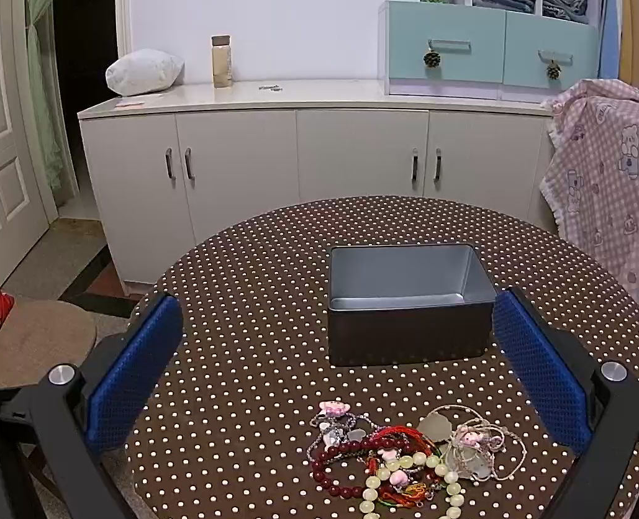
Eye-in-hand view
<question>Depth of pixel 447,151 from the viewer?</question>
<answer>Around 1030 mm</answer>
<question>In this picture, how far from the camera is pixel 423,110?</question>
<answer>Around 972 mm</answer>
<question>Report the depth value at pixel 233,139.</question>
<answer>Around 1062 mm</answer>
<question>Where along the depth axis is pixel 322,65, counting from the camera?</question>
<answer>Around 1351 mm</answer>
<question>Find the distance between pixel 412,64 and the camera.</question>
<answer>Around 989 mm</answer>
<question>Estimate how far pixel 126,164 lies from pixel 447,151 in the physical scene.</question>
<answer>Around 1018 mm</answer>
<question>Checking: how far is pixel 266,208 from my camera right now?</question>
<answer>Around 1175 mm</answer>
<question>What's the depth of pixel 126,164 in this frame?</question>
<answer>Around 1127 mm</answer>
